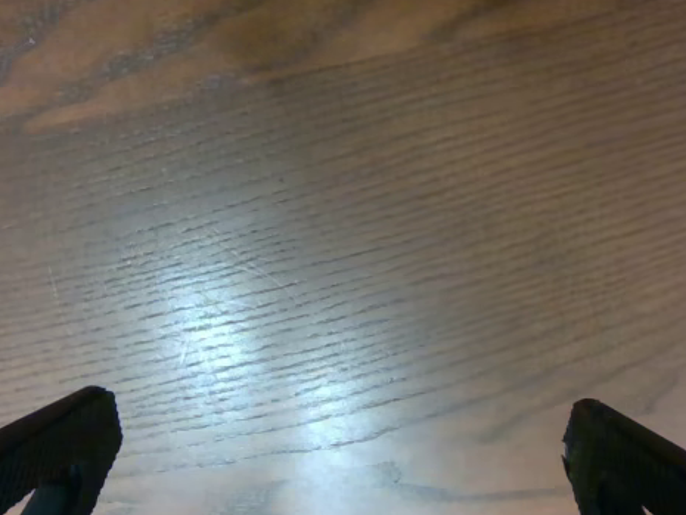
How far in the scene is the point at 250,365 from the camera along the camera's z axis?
0.208 metres

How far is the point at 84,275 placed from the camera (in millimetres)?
189

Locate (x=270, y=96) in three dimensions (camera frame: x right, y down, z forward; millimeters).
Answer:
(-25, -56, 167)

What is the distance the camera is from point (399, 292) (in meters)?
0.198

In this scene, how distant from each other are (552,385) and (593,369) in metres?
0.020

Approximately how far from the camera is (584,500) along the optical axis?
3.53 inches

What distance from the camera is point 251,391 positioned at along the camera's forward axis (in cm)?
21.4

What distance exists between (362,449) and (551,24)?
0.194m

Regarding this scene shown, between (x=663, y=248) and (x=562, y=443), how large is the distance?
0.104 m

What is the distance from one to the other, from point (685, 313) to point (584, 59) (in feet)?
0.394

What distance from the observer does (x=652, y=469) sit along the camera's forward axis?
7.2 centimetres

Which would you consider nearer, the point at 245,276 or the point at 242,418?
the point at 245,276

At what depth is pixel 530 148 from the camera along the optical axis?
17.7 cm

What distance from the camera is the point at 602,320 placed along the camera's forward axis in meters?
0.207

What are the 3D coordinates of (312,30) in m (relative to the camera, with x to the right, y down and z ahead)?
(-0.010, -0.076, 0.159)

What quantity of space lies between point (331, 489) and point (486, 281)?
0.429 ft

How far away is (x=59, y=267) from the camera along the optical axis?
187 millimetres

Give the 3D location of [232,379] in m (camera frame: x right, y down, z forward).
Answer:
(-0.049, 0.054, 0.211)

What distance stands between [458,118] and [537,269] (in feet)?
0.233

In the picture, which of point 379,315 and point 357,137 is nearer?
point 357,137

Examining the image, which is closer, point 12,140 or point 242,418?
point 12,140
